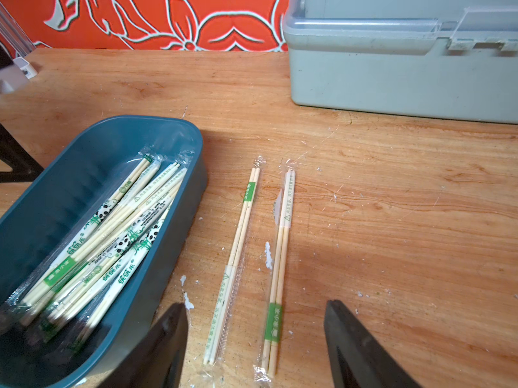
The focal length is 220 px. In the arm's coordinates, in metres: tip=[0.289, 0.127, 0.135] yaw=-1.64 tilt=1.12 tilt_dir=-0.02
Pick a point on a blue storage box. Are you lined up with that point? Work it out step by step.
Blue storage box: at (71, 171)
Spot straight below the gripper: (269, 341)
Offset right in the image ≈ -0.231 m
Offset up in the image ≈ 0.153 m
Image right, in the arm's axes = (cos(yaw), sin(yaw)) = (cos(-1.64), sin(-1.64)) = (-0.069, -0.998)
Image up, in the arm's axes = (-sin(yaw), cos(yaw)) = (0.998, -0.069)
Move = offset right * image right + offset up * image up = -0.231 * (-0.069, -0.998) + 0.153 * (0.998, -0.069) = (0.169, 0.220) m
New position = tip + move = (0.289, 0.127) + (0.169, 0.220) = (0.458, 0.347) m
Distance to move = sqrt(0.169^2 + 0.220^2) = 0.277 m
Lined up (within 0.02 m)? 0.277 >= 0.02, so no
